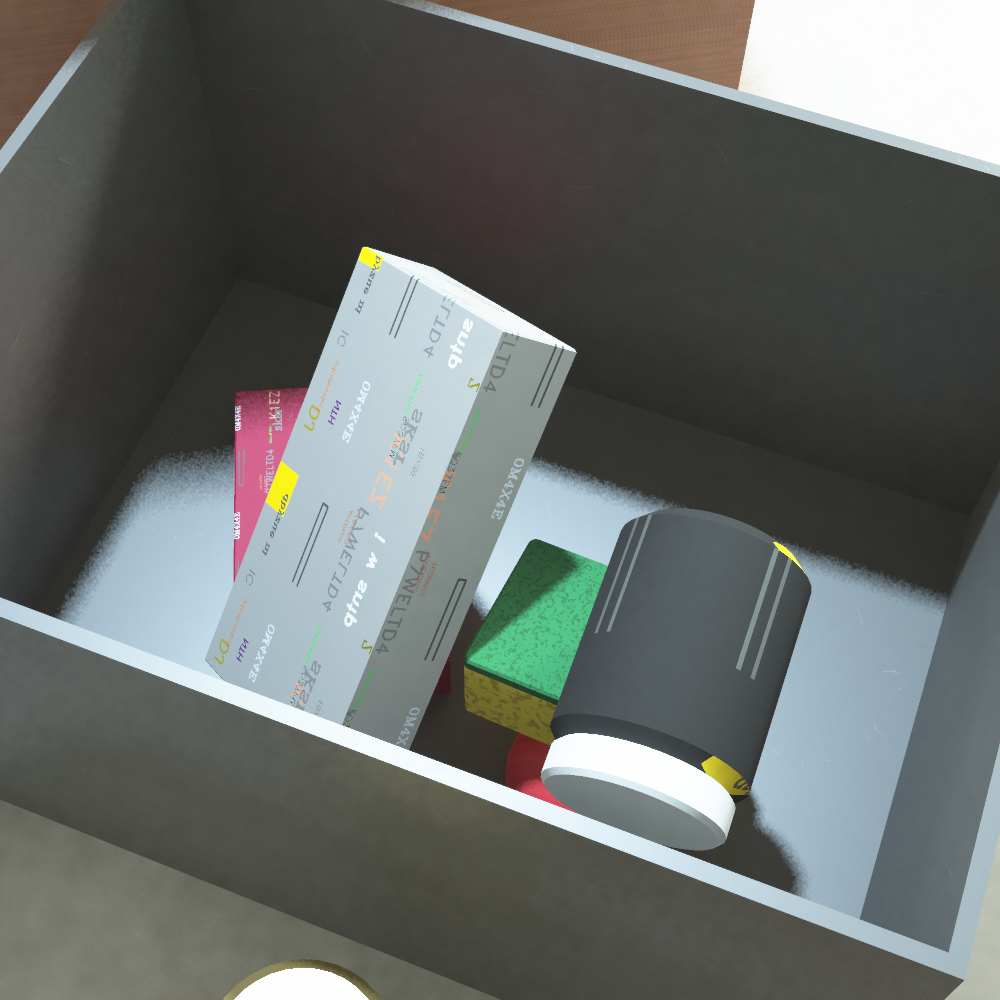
What is the direct line distance between the jar at <677, 677> and the box at <388, 499>?
(A) 5.0 inches
(B) 7.2 inches

(A) 5.0 inches

How far is the jar at <677, 677> from me, looking through this camera?
(A) 21.1 inches
(B) 4.4 inches
(C) 9.6 inches
(D) 2.0 inches

(A) 21.1 inches

At what distance from the camera does the box at <388, 499> appear?
(A) 10.8 inches
(B) 23.2 inches

(B) 23.2 inches

How far is pixel <169, 110> from where the picture was taken?
(A) 27.7 inches
(B) 7.4 inches
(C) 14.3 inches
(D) 53.6 inches

(A) 27.7 inches

Pixel <790, 38> is further than pixel <756, 778> by how much?
(A) 9.4 inches
(B) 13.4 inches

(A) 9.4 inches

Between pixel <899, 409> and pixel <617, 559>, which is nearer the lens?
(A) pixel <899, 409>
(B) pixel <617, 559>

(B) pixel <617, 559>

How far away does pixel <247, 506> sit from the point where this was shot?
(A) 13.4 inches
(B) 28.7 inches

(B) 28.7 inches

